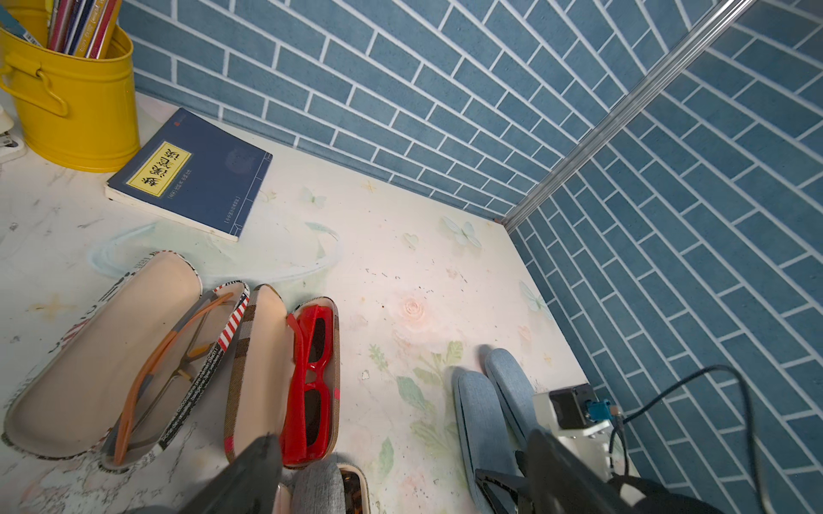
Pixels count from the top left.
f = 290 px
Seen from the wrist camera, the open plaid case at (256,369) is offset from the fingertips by 129mm left.
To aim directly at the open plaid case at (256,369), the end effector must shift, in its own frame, down.
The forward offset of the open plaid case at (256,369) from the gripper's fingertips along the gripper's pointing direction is 131mm.
